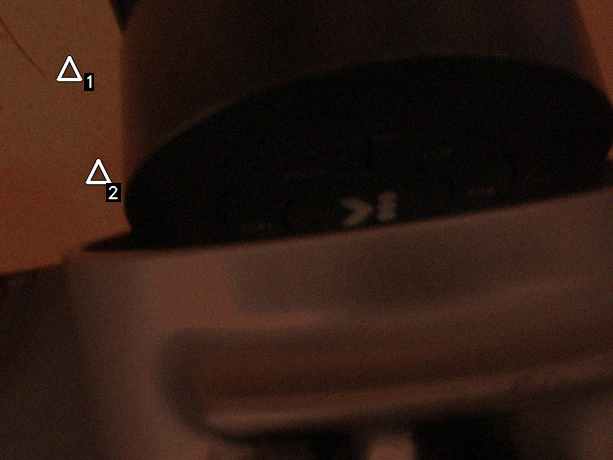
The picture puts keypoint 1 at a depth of 46.0 centimetres.
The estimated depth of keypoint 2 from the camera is 52.7 centimetres.
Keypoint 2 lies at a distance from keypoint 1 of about 10.0 centimetres.
